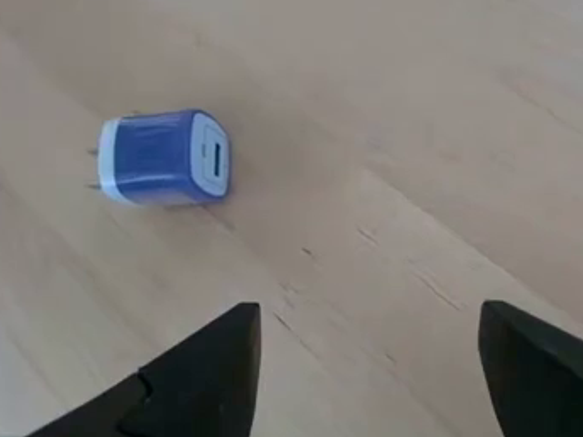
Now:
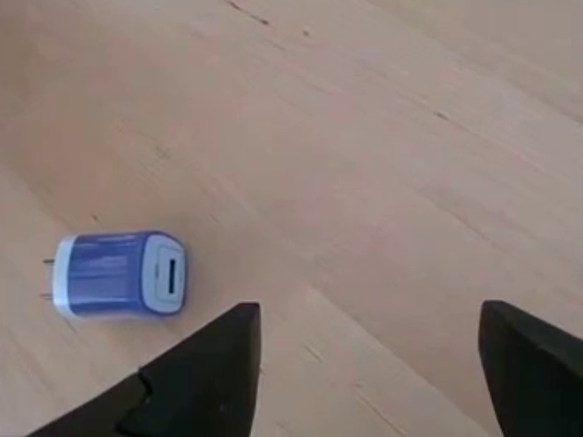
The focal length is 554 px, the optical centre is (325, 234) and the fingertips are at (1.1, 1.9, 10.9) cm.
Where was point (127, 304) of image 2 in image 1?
[176, 181]
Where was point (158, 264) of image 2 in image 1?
[205, 144]
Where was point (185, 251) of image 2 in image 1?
[229, 139]
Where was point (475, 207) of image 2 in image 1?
[539, 82]
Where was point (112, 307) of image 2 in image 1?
[160, 185]
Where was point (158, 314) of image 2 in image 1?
[206, 195]
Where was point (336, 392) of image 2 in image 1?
[390, 271]
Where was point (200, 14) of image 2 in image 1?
out of view
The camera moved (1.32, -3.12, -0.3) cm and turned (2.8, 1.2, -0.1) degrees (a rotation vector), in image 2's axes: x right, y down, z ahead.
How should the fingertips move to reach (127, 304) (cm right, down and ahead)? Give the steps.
Same point in image 1: (176, 181)
Lens distortion: small
Corrected for the turn = (176, 181) rotated by (-2.8, -1.2, 0.1) degrees = (164, 208)
Disparity in y = 208 - 304 = -96 px
Pixels from centre = 208 - 234 = -26 px
Depth = (focal length × move down - pixels from centre × move ahead) / disparity = (554 × (-3.12) - (-26) × (-0.3)) / (-96) = (-1728.48 - 7.8) / (-96) = -1736.28 / (-96) = 18.1 cm
Right of the camera = (x - centre x) × depth / focal length = (127 - 325) × 18.1 / 554 = -6.5 cm
Down from the camera = (y - centre y) × depth / focal length = (304 - 234) × 18.1 / 554 = 2.3 cm
Offset = (right, down, depth) - fingertips = (-6.5, 2.3, 18.1) - (1.1, 1.9, 10.9) = (-7.6, 0.4, 7.2) cm
Is that point where the fingertips would close? no
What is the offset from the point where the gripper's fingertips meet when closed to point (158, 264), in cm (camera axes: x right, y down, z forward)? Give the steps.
Same point in image 1: (205, 144)
Lens distortion: small
Corrected for the turn = (205, 144) rotated by (-2.8, -1.2, 0.1) degrees = (194, 171)
Disparity in y = 171 - 264 = -93 px
Pixels from centre = 171 - 234 = -63 px
Depth = (focal length × move down - pixels from centre × move ahead) / disparity = (554 × (-3.12) - (-63) × (-0.3)) / (-93) = (-1728.48 - 18.9) / (-93) = -1747.38 / (-93) = 18.8 cm
Right of the camera = (x - centre x) × depth / focal length = (158 - 325) × 18.8 / 554 = -5.7 cm
Down from the camera = (y - centre y) × depth / focal length = (264 - 234) × 18.8 / 554 = 1.0 cm
Offset = (right, down, depth) - fingertips = (-5.7, 1.0, 18.8) - (1.1, 1.9, 10.9) = (-6.8, -0.9, 7.9) cm
Is that point where the fingertips would close? no
